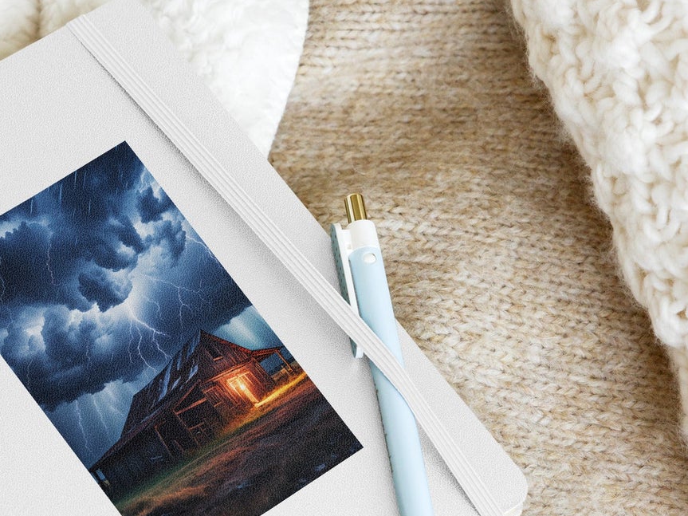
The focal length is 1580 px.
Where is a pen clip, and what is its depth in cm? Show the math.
Location: (345, 273)
Edge pixels: (337, 223), (359, 358)
Size in the image = √((359 − 337)² + (358 − 223)²) = 137 px
True size ≈ 4.5 cm
Depth = focal length × true size ÷ size in the image = 1580 × 4.5 ÷ 137 = 51.9 cm
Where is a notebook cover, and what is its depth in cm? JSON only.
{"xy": [126, 363], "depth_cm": 51.2}
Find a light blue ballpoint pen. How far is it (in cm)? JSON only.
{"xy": [389, 399], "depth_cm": 50.6}
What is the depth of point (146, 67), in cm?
54.2
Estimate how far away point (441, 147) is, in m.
0.57
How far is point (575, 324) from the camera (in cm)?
54.6
